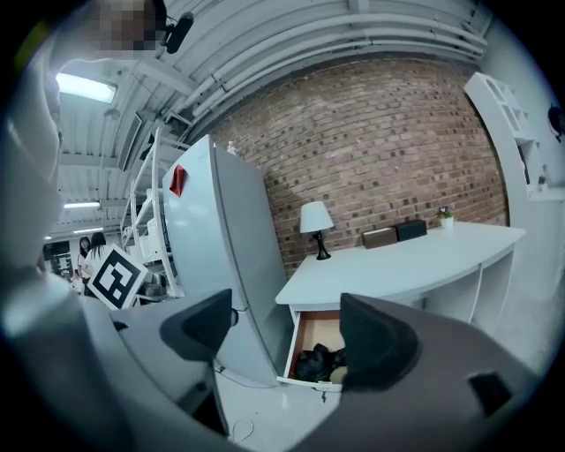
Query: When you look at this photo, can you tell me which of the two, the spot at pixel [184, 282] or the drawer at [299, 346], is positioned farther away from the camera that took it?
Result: The spot at pixel [184, 282]
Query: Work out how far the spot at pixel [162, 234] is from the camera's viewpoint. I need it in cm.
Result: About 67.7cm
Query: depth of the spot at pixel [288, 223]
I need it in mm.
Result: About 1045mm
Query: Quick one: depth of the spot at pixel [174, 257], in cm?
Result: About 67.3cm
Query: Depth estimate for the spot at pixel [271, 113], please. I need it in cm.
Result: About 103.2cm
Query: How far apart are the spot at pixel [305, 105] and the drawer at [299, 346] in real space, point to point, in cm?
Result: About 162.0cm
